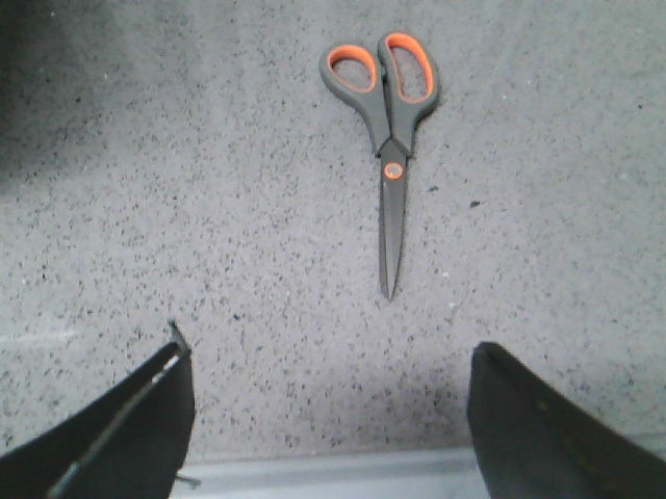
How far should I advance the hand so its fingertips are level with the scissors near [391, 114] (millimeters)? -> 234 mm
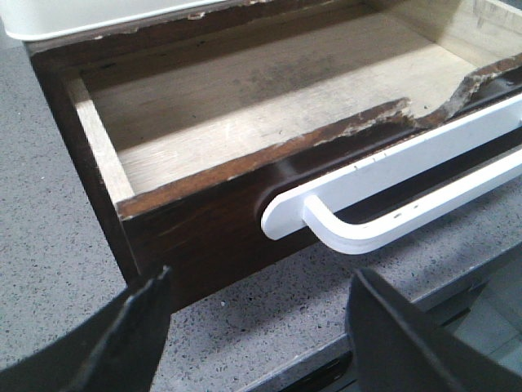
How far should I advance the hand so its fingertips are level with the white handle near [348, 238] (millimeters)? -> 51 mm
